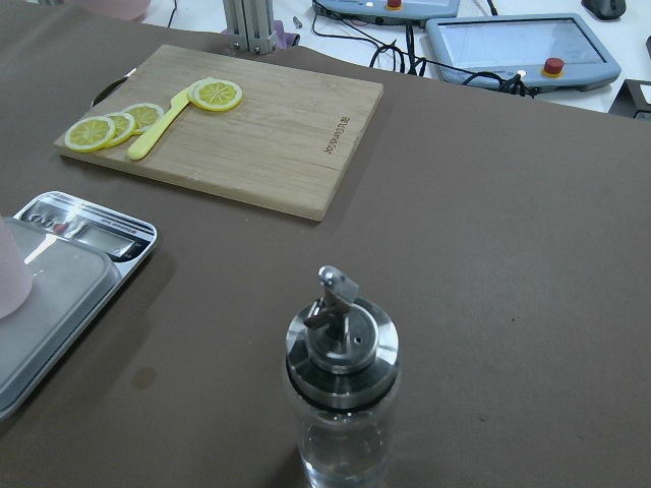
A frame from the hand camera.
- Which has the larger depth value, the point at (175, 156) or the spot at pixel (340, 451)?
- The point at (175, 156)
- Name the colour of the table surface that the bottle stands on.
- Dark greyish brown
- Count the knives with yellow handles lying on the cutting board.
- There is one yellow knife on the cutting board.
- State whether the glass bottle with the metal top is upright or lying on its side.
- Upright
- What's the camera's distance to the point at (622, 127)? A rough figure will do.
- Roughly 0.57 meters
